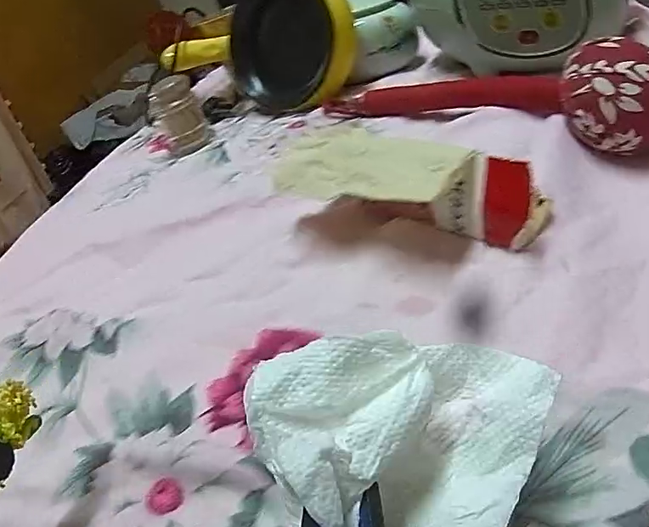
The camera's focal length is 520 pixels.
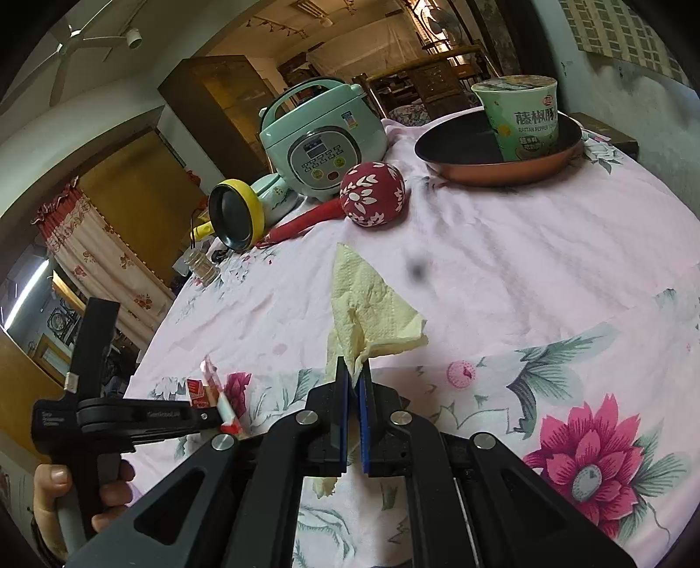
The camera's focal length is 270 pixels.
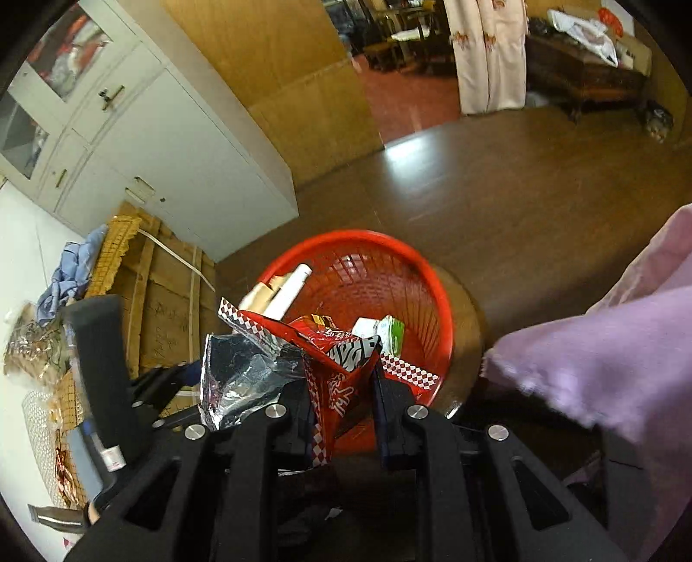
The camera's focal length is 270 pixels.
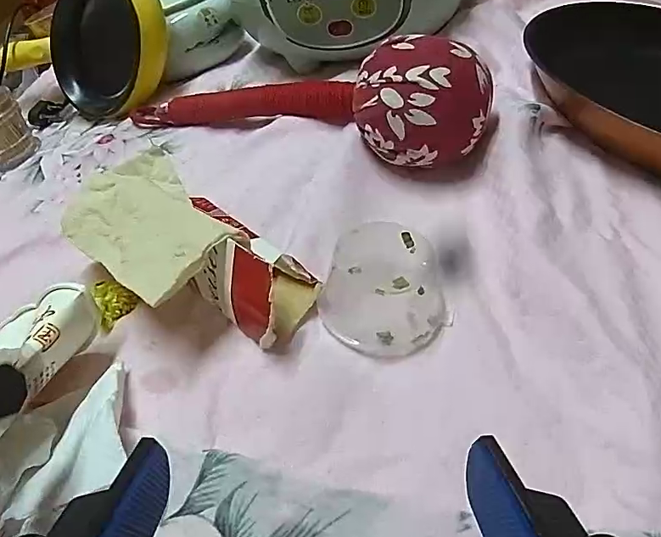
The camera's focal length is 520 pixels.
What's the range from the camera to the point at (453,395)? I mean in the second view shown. 14.8 cm
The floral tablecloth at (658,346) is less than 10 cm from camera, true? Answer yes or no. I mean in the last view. No
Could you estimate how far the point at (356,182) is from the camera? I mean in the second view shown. 28.7 cm
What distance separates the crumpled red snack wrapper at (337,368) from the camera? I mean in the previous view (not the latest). 10.4 cm
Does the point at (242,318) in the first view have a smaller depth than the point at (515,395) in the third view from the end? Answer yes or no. No
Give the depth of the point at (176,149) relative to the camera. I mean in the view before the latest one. 64.7 cm
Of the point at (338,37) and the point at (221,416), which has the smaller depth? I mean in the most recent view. The point at (221,416)
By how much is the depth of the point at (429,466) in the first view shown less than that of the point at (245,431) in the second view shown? 9.0 cm
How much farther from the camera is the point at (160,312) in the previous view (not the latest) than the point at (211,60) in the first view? 16.5 cm
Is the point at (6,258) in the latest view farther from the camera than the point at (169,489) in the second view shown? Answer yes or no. Yes
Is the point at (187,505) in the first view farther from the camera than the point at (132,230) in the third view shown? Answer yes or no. No
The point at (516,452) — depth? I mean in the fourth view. 17.4 cm
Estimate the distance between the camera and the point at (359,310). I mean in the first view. 24.3 cm
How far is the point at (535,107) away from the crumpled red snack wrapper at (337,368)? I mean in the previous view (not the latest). 186.1 cm
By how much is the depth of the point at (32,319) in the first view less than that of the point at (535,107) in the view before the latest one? 66.2 cm
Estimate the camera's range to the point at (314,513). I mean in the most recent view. 17.1 cm
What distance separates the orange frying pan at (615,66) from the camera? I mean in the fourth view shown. 36.4 cm
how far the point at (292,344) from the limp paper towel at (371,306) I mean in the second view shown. 14.5 cm
